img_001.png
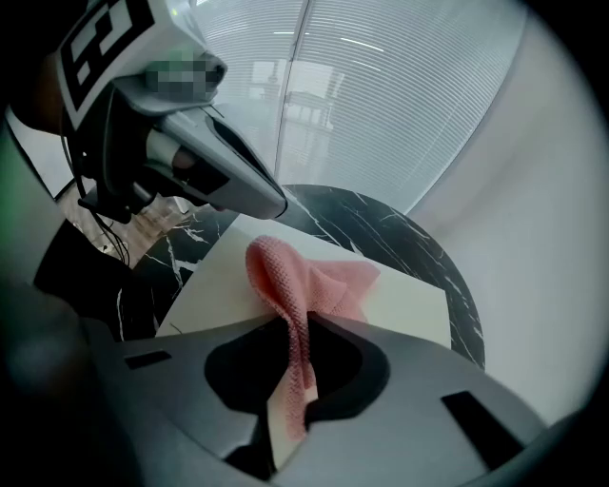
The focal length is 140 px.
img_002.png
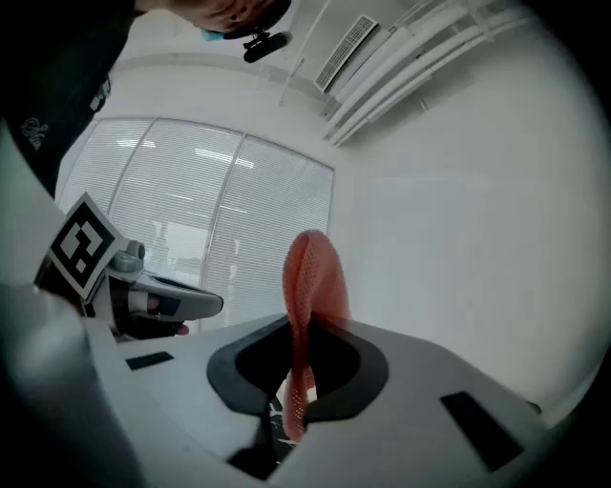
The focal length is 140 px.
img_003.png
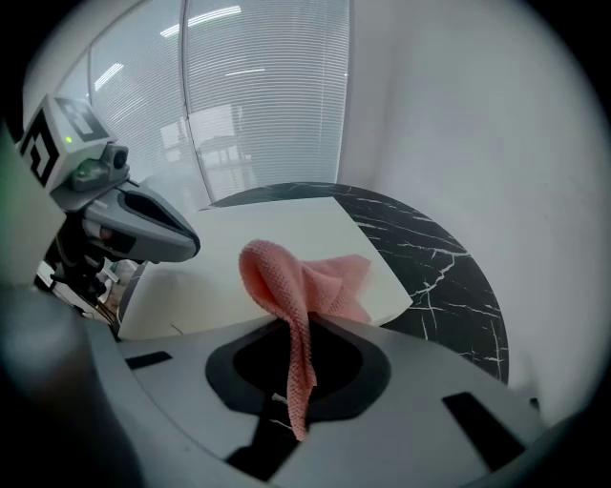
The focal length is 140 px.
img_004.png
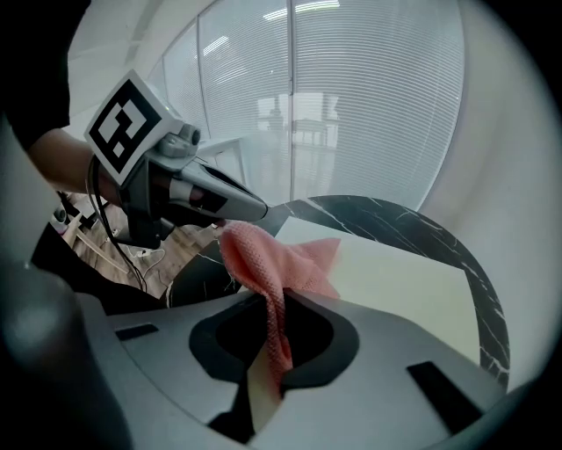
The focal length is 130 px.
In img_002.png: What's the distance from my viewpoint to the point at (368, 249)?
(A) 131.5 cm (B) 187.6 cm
A
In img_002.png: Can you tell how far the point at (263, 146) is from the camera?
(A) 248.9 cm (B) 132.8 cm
B
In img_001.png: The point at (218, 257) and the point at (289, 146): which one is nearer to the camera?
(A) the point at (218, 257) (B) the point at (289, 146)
A
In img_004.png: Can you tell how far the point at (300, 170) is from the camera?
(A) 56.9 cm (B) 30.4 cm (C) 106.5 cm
C
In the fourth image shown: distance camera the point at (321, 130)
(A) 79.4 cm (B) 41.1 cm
A
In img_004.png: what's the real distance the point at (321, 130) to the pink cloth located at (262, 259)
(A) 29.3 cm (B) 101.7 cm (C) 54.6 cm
B
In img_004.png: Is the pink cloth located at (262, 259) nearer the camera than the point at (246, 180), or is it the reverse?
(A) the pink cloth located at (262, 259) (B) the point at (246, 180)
A
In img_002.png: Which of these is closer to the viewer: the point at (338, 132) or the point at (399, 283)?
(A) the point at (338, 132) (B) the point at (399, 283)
B
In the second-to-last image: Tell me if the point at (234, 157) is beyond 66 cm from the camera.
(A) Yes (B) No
A
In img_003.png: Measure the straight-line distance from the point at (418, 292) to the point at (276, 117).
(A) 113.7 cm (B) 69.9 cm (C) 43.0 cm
A
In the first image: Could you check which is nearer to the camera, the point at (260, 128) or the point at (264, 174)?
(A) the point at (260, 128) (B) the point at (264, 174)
B
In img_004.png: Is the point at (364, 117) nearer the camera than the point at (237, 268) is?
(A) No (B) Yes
A
